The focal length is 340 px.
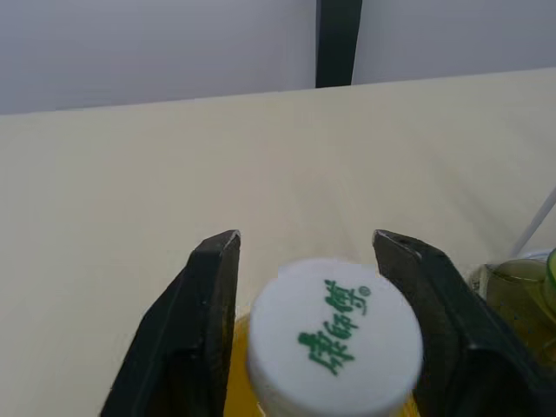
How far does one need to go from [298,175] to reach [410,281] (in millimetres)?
270

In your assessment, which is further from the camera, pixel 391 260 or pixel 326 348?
pixel 391 260

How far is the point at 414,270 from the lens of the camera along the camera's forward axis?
7.5 centimetres

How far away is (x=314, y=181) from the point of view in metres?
0.33

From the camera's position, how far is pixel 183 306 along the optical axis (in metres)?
0.06

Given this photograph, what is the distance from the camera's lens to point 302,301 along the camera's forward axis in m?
0.07

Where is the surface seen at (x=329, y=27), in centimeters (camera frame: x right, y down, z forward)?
(8.4, -30.0, 56.1)

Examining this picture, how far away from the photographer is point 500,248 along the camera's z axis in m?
0.27

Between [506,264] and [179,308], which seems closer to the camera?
[179,308]

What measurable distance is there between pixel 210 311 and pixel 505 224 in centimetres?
30.3

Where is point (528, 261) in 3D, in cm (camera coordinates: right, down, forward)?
(7.8, 1.7, 10.6)

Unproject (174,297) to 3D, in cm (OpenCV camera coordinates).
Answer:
(-2.0, 1.7, 6.6)

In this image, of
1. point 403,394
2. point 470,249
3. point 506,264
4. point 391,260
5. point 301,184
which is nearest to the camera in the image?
point 403,394

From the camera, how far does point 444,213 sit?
0.980ft

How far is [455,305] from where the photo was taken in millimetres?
63

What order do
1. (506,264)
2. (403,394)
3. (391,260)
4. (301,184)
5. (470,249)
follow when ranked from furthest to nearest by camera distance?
1. (301,184)
2. (470,249)
3. (506,264)
4. (391,260)
5. (403,394)

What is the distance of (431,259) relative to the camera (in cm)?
7.5

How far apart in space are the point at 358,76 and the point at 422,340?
65.3cm

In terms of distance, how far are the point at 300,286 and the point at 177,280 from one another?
0.03 meters

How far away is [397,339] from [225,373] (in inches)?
1.39

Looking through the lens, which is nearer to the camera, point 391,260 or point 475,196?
point 391,260

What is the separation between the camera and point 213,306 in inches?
2.51

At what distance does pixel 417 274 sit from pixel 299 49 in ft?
1.97
